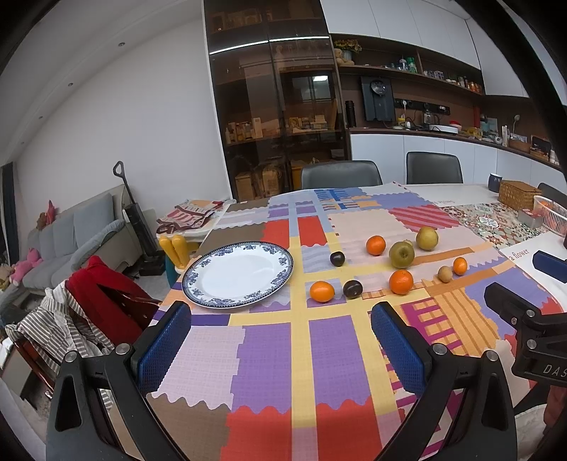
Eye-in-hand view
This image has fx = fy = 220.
How far is pixel (193, 267) from me, looking through this camera, in centimeters? Round it. Don't use digits.
Answer: forty-four centimetres
Using depth, how far is pixel (213, 266) from pixel (193, 267), in centimeters? Round it. Don't use digits.
Answer: four centimetres
Looking from the camera, how much further away is pixel (441, 243) than pixel (413, 345), in centimeters? Round it. Don't use digits.
Answer: thirty-three centimetres
How far back from the lens is pixel (231, 190), in centimeters? Round it. Don't use digits.
Answer: one hundred forty-seven centimetres
Which object, pixel (371, 178) or pixel (108, 167), has more distance to the camera?
Answer: pixel (108, 167)
